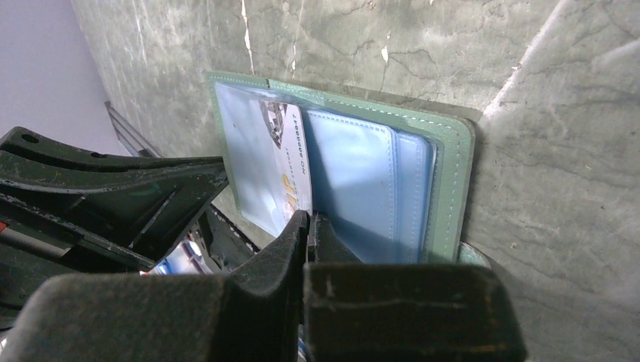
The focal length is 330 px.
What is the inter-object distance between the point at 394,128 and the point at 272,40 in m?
0.074

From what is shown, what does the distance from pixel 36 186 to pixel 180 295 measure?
0.583ft

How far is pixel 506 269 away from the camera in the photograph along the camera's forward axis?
99 millimetres

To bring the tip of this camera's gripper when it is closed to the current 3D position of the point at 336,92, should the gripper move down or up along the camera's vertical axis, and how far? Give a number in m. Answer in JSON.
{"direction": "up", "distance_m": 0.052}

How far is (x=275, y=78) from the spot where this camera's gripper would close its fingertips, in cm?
6.8

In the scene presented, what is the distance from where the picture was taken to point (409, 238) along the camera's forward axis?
119 millimetres

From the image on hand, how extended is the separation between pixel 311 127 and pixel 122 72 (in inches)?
14.54

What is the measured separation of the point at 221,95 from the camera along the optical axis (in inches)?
7.52

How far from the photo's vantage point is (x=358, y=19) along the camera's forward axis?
105 millimetres

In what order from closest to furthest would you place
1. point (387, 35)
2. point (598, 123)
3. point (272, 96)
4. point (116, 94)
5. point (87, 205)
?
point (598, 123) < point (387, 35) < point (272, 96) < point (87, 205) < point (116, 94)

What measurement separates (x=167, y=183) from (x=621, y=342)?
0.704ft

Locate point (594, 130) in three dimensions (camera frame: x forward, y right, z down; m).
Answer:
(0.070, 0.058, -0.010)

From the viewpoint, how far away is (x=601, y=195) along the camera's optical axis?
73mm

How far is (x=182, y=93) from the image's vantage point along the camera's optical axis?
0.259m

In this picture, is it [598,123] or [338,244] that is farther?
[338,244]

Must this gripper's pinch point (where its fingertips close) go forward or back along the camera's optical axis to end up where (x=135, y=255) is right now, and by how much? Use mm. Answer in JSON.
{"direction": "forward", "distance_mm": 49}

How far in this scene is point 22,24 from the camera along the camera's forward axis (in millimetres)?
465

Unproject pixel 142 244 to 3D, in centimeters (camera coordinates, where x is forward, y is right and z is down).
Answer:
(20.5, -11.6, 4.1)

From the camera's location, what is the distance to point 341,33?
11.3 cm

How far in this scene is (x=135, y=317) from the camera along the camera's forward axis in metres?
0.031

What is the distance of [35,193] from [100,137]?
51.5 centimetres

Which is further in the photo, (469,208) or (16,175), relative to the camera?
(16,175)

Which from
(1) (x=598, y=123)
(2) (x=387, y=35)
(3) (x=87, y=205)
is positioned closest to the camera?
(1) (x=598, y=123)

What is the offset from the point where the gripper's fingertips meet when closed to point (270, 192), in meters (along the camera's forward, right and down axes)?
(0.037, -0.026, -0.011)

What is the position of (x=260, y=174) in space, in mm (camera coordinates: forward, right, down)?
(188, -38, -3)

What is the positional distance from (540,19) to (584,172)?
0.116ft

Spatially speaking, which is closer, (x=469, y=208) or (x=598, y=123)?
(x=598, y=123)
